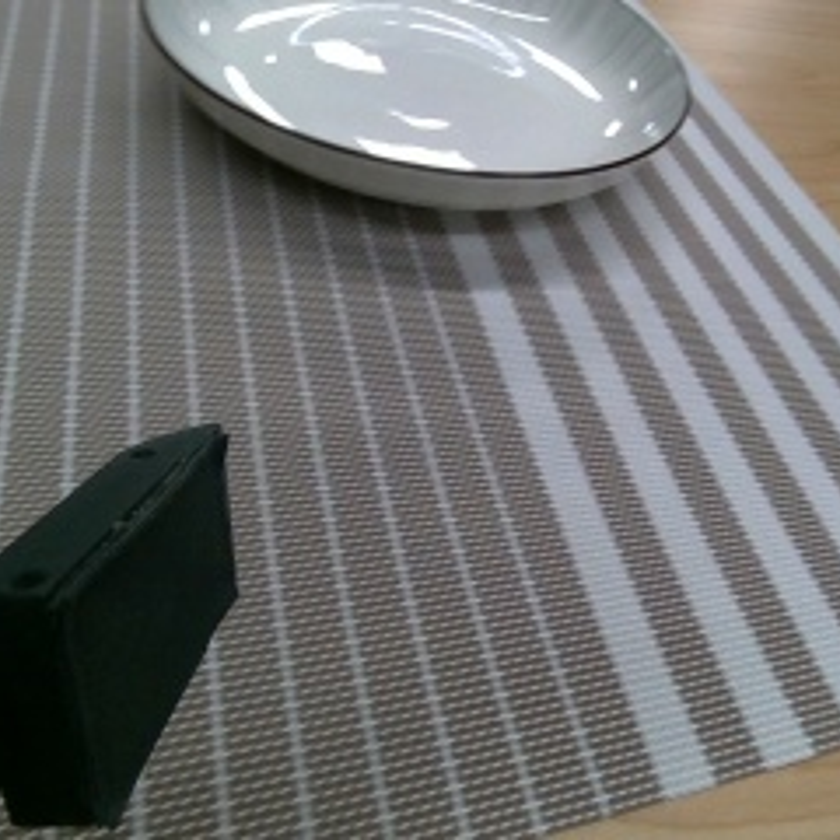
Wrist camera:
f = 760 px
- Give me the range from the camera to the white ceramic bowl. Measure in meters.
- It's 0.279 meters away.
